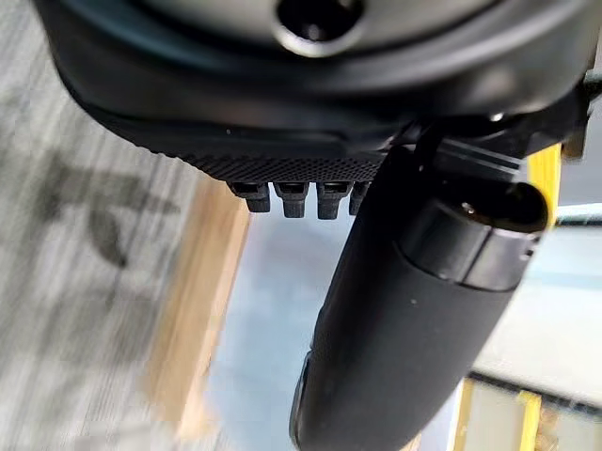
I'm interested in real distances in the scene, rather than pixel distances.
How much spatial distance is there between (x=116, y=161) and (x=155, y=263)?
0.201 meters

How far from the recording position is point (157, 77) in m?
0.046

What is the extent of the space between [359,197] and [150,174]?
534 millimetres

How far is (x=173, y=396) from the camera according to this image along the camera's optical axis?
1.416 ft

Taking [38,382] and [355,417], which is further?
[38,382]

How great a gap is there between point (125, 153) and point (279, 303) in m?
0.412

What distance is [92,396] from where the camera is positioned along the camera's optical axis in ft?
1.639

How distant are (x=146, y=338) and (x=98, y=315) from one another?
91 mm

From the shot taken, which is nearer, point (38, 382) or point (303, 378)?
point (303, 378)

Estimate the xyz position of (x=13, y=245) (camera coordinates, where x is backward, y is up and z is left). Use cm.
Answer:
(-41.3, -1.2, 45.1)

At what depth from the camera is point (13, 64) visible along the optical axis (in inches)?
15.49

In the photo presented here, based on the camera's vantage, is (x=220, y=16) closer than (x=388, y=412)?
Yes

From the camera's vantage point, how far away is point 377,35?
0.133 ft

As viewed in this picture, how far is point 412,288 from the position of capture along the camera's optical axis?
2.02 inches

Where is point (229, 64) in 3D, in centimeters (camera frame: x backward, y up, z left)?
(-4.4, 2.7, 1.4)

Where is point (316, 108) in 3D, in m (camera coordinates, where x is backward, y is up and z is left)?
(-0.049, 0.022, 0.000)

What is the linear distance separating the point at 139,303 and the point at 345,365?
1.993 feet

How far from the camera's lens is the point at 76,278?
1.554 feet

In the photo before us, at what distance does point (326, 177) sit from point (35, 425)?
2.152ft

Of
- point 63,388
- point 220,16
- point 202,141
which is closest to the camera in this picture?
point 220,16

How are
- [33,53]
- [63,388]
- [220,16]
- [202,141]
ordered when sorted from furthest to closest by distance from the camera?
[63,388], [33,53], [202,141], [220,16]

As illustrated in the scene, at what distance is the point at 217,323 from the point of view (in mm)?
425

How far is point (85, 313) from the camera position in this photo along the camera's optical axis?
485 millimetres
